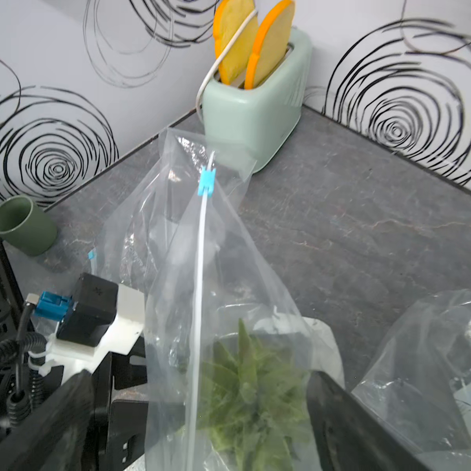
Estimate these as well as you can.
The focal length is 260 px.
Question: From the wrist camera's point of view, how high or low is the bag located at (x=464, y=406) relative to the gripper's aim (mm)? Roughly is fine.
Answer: Target offset 194 millimetres down.

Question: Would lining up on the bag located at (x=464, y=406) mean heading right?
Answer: Yes

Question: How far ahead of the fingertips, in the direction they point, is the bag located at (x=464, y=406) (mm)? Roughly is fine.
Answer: 116 millimetres or so.

